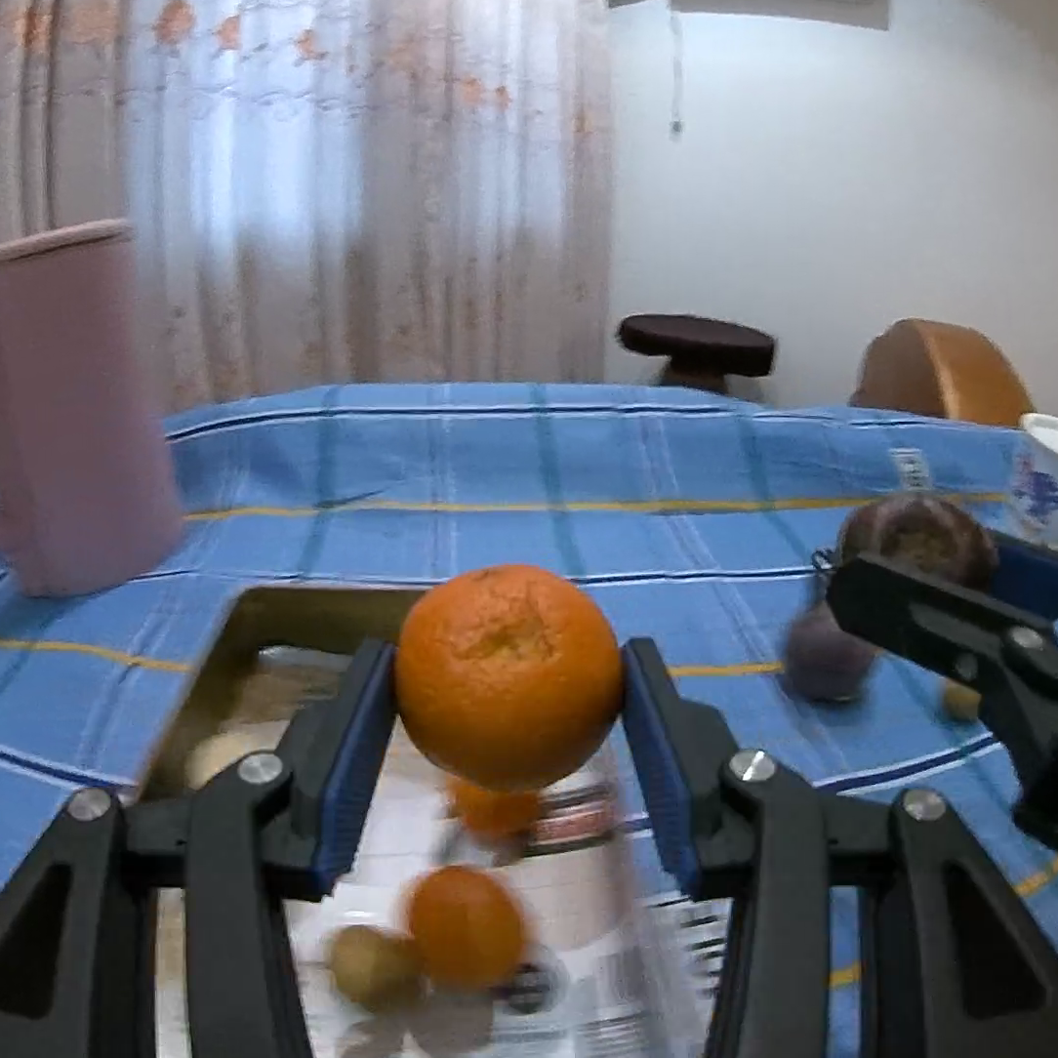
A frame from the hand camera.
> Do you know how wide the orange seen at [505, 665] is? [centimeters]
~4.2 centimeters.
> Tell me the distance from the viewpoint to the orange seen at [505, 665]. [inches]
~4.0 inches.
